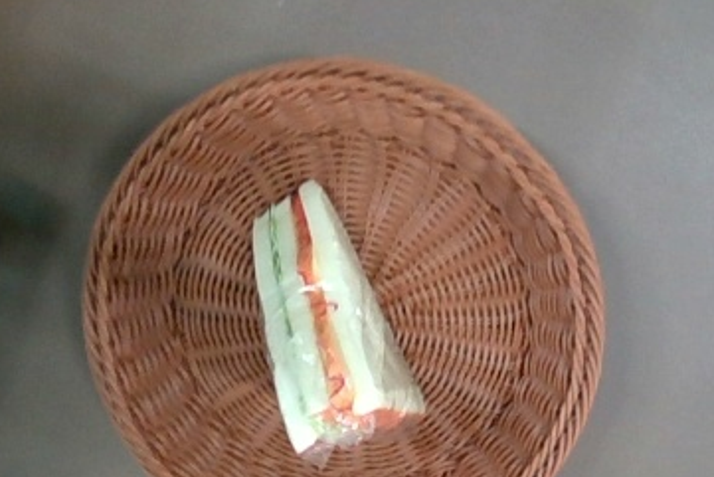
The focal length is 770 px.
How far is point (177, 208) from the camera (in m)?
0.446
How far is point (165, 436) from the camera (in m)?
0.471
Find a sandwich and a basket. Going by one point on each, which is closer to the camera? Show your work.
Sandwich: at (329, 329), depth ≈ 38.1 cm
Basket: at (171, 452), depth ≈ 47.0 cm
Depths: 38.1 < 47.0
Closer: sandwich
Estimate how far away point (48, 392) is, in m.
0.514
